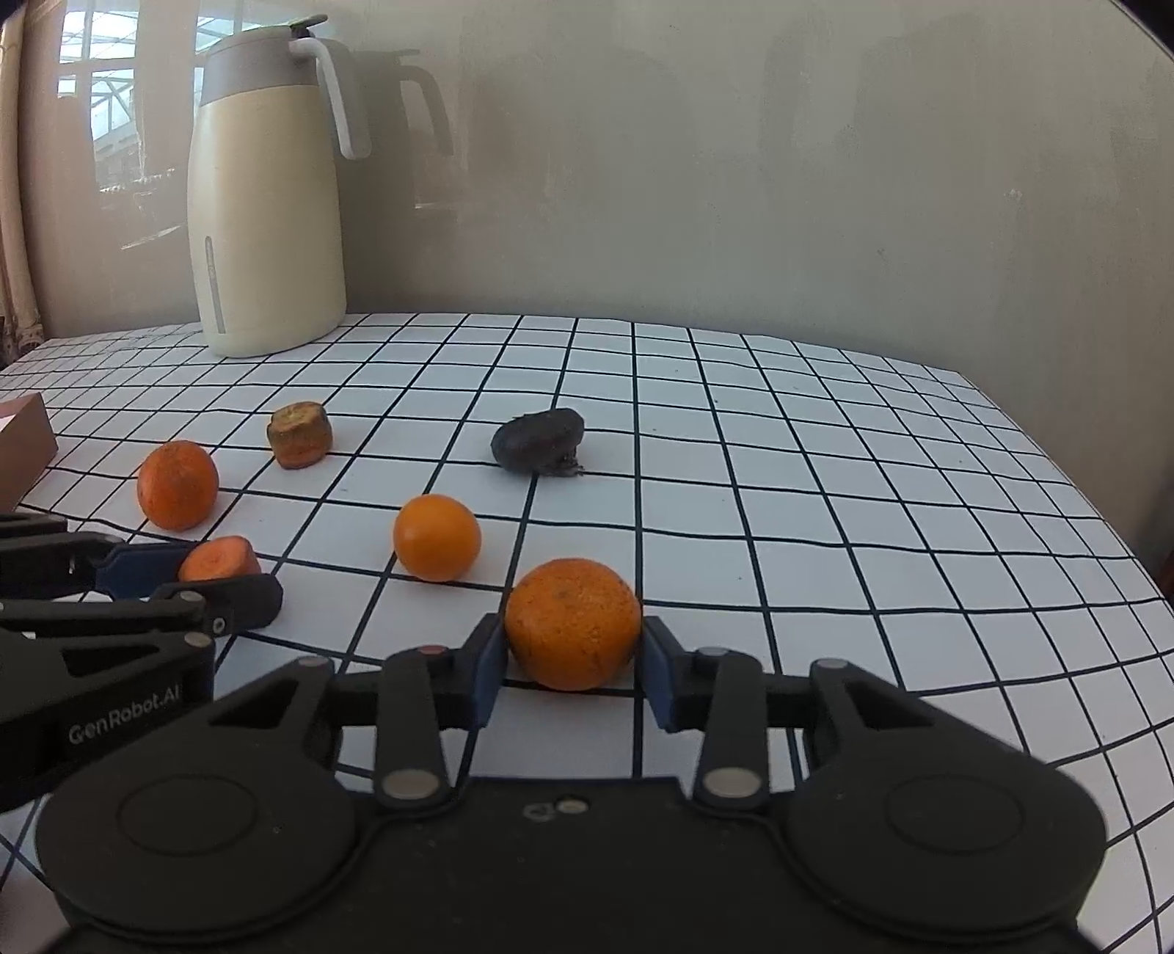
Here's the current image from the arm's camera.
The bumpy orange seen at (573, 622) lies at roughly 5 inches from the camera.
